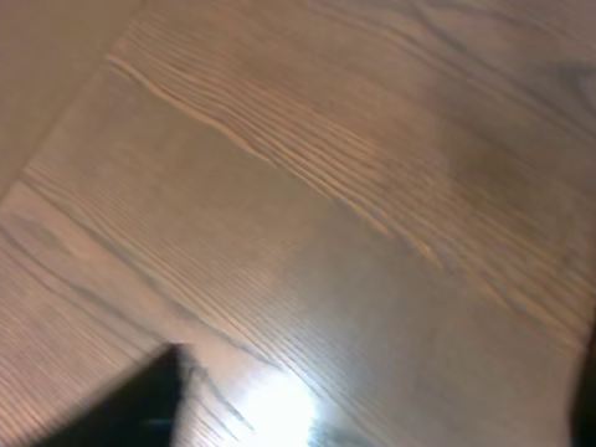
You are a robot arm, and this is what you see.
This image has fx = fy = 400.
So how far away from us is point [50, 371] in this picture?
Somewhere near 48 centimetres.
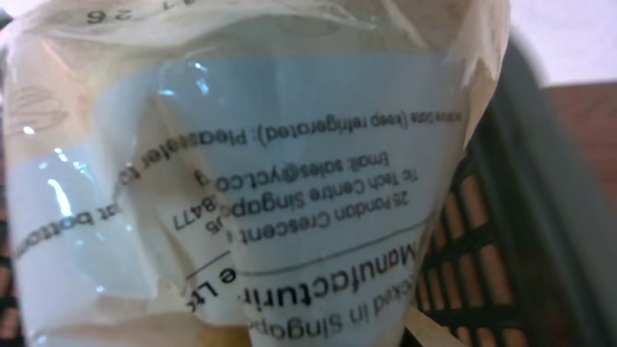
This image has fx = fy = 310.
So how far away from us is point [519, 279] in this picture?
Somewhere near 13 centimetres.
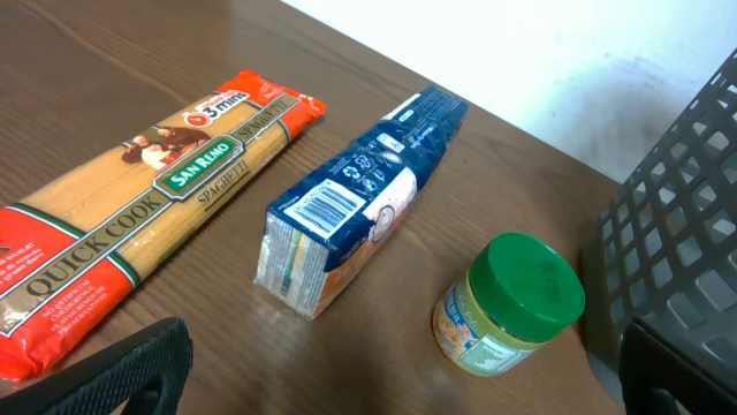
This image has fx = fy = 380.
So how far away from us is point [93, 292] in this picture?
Somewhere near 19 centimetres.
